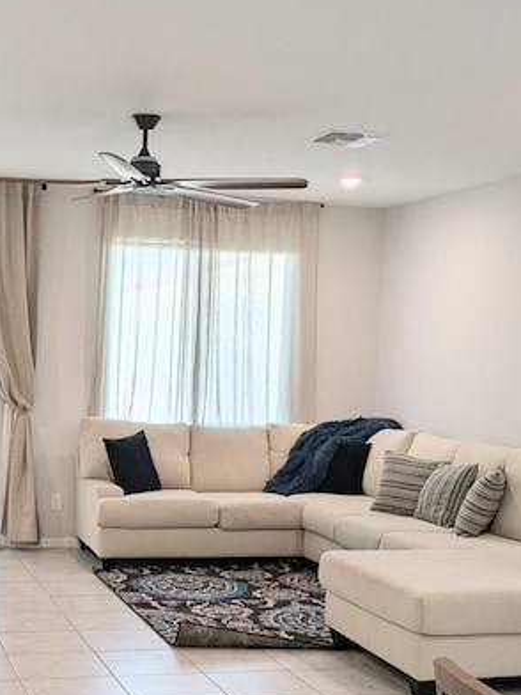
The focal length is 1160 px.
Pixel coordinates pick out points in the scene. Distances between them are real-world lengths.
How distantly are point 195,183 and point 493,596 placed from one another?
8.53 feet

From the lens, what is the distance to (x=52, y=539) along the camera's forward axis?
8.22 meters

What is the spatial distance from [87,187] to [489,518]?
368 centimetres

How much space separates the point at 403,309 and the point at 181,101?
3.63 metres

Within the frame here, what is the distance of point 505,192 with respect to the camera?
24.7ft

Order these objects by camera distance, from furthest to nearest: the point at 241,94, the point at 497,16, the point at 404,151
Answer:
the point at 404,151
the point at 241,94
the point at 497,16

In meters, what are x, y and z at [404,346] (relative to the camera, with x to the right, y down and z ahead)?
(1.05, 0.01, 8.71)

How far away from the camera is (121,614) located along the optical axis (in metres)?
6.16

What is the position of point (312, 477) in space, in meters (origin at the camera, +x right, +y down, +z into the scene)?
(0.36, 0.90, 8.03)

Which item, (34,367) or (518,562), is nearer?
(518,562)

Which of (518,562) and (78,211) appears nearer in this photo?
(518,562)

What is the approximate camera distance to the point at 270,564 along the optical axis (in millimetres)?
7745

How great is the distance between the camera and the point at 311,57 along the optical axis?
4714mm

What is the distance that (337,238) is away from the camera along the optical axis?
9012 millimetres

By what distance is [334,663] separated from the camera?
5.30 metres

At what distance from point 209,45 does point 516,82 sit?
131 centimetres

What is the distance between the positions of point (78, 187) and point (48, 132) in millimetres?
2027

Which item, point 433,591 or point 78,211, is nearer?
point 433,591

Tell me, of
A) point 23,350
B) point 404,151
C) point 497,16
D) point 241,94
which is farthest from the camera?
point 23,350

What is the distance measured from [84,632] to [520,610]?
2165 mm

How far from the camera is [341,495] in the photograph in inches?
318

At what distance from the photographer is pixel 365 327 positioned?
9.11m

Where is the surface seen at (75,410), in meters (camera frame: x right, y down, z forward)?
(-1.33, 0.45, 8.32)
